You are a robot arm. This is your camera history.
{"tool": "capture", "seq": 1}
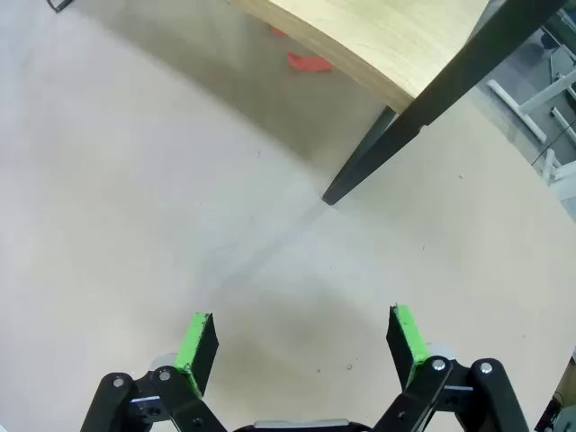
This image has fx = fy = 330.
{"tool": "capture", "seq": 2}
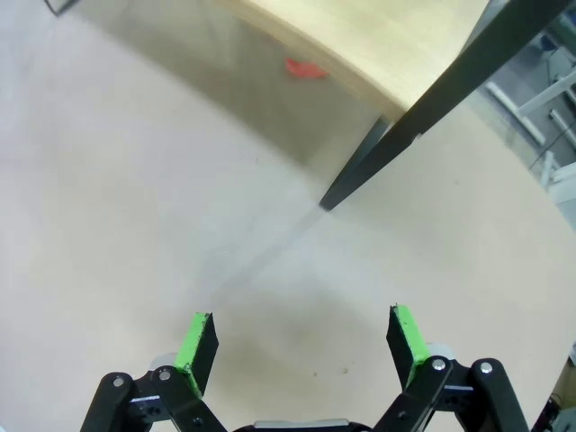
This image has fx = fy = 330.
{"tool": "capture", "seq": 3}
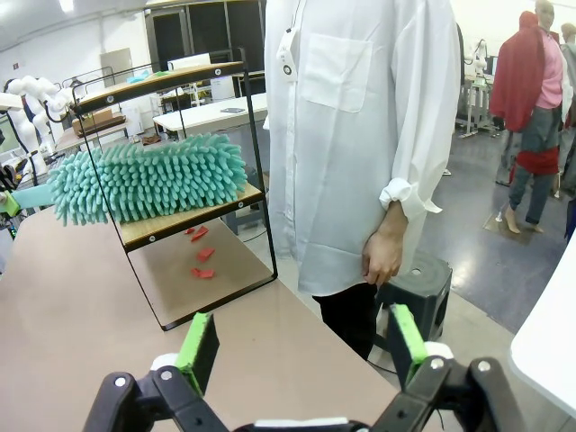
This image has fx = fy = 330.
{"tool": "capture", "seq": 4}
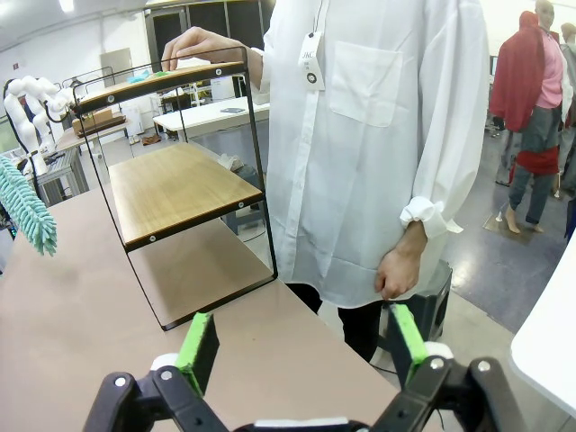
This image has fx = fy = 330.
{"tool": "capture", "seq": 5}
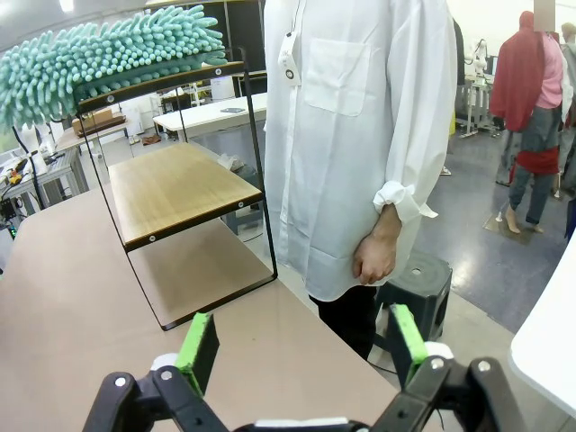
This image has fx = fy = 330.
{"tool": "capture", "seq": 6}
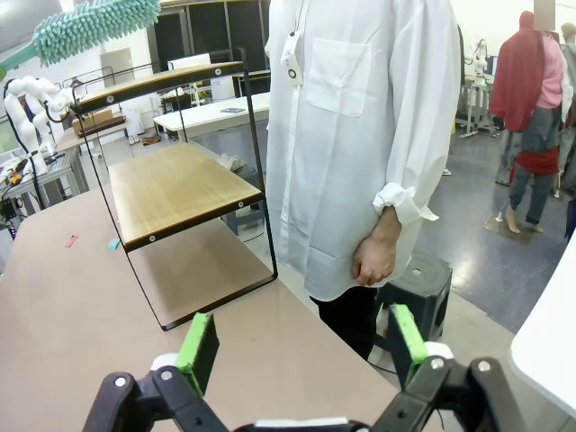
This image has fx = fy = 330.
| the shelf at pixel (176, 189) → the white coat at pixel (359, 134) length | 0.325 metres |
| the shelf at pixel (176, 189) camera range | 0.501 metres |
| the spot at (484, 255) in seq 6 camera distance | 1.769 metres |
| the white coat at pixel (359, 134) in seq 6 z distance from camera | 0.548 metres |
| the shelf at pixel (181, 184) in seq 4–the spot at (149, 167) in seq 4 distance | 0.151 metres |
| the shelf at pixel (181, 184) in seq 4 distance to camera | 0.514 metres |
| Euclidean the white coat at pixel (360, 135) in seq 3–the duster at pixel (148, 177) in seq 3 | 0.355 metres |
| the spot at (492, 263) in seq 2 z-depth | 0.289 metres |
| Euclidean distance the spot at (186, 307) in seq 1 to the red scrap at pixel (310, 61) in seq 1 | 0.250 metres |
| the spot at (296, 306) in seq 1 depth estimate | 0.254 metres |
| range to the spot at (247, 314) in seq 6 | 0.476 metres |
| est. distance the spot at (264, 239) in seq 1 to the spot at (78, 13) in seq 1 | 0.350 metres |
